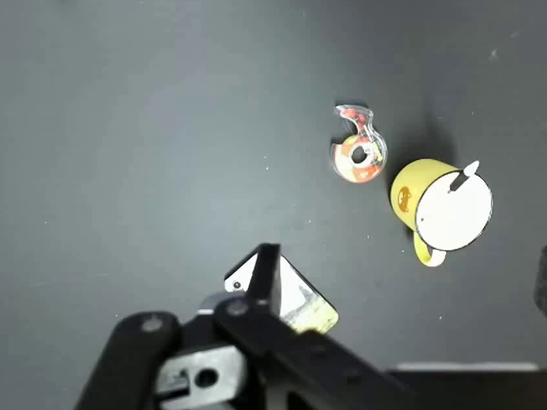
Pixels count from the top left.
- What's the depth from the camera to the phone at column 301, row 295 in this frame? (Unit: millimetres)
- Roughly 603 millimetres from the viewpoint.
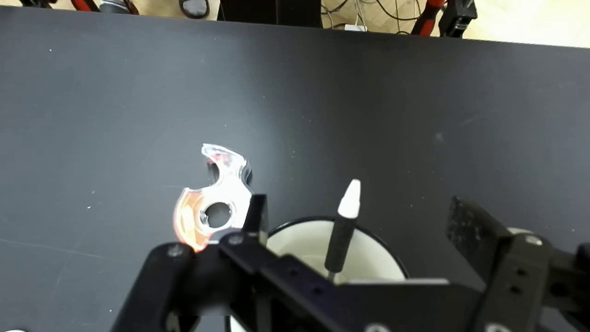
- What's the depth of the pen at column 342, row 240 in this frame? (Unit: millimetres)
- Roughly 179 millimetres from the viewpoint.
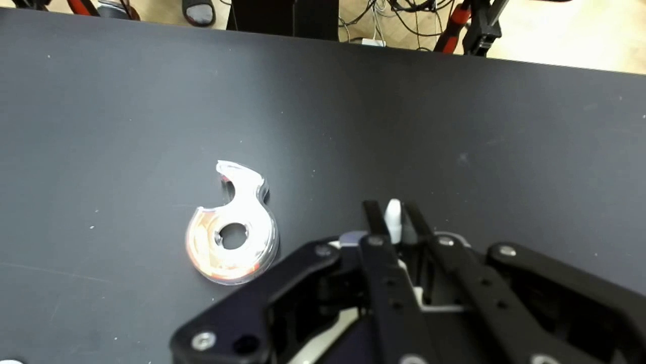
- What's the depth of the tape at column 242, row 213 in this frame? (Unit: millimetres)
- Roughly 279 millimetres from the viewpoint.
